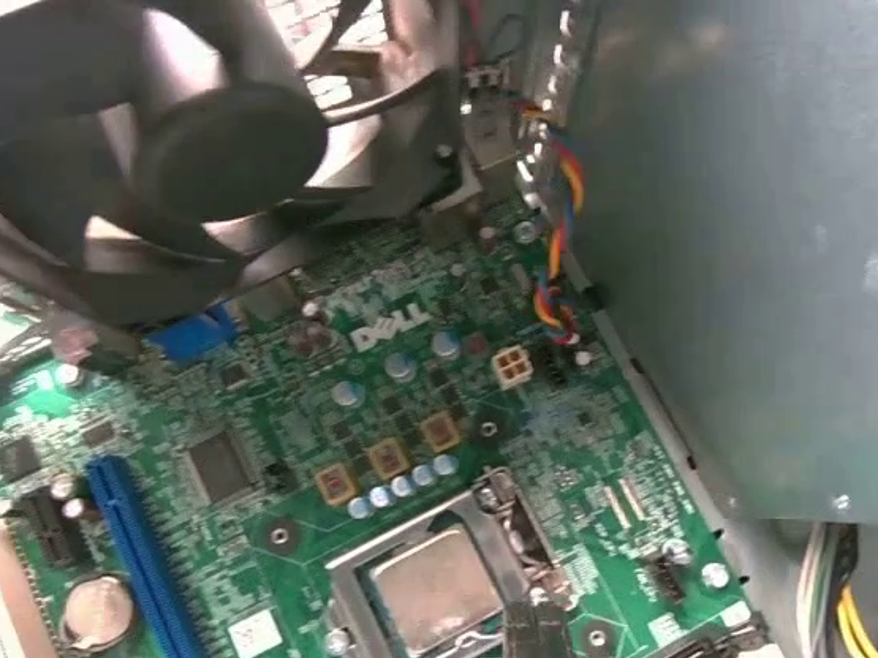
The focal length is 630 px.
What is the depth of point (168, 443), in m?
0.203
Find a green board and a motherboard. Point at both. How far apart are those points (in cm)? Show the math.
Green board: at (579, 438), depth ≈ 20.9 cm
Motherboard: at (283, 518), depth ≈ 20.0 cm
Difference across the image ≈ 9.9 cm
Depth difference = 20.9 - 20.0 = 0.9 cm
Straight-line distance = √(difference across the image² + depth difference²) = √(9.9² + 0.9²) = 9.9 cm
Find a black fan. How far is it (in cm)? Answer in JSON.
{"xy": [171, 166], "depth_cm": 10.8}
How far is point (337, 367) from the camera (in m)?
0.209
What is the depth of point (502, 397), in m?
0.210
